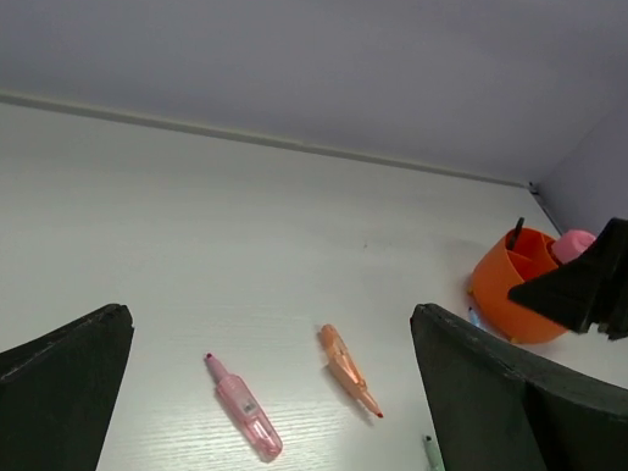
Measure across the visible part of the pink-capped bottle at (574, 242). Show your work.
Physical span ~ 4.8 cm
Endpoints: (556, 258), (587, 231)
Span in pixels = sqrt((587 - 556)**2 + (258 - 231)**2) = 41 px
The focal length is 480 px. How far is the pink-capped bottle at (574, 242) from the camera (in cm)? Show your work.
Distance = focal length * physical span / span in pixels = 480 * 4.8 / 41 = 56.2 cm
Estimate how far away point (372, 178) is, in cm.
76.9
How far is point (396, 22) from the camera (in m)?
0.648
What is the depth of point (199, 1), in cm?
57.4
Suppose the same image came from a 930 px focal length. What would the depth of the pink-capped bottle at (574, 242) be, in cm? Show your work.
Distance = focal length * physical span / span in pixels = 930 * 4.8 / 41 = 108.9 cm
